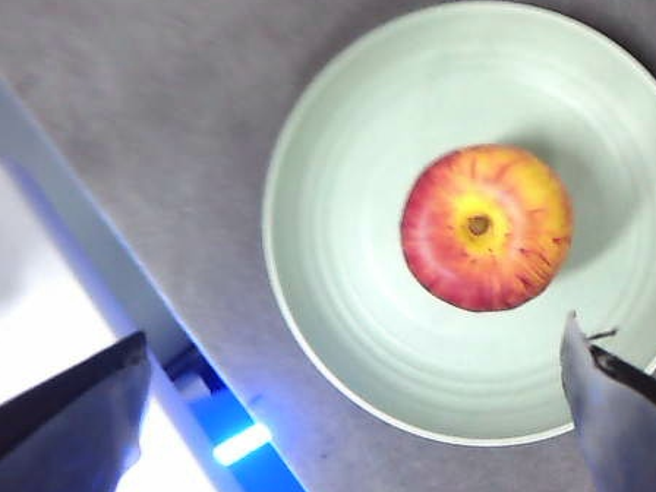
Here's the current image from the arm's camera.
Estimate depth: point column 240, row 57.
35.5 centimetres
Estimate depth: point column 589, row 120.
30.0 centimetres
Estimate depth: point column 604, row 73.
28.6 centimetres
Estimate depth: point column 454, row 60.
31.4 centimetres
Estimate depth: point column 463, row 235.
26.2 centimetres
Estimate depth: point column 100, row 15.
37.8 centimetres
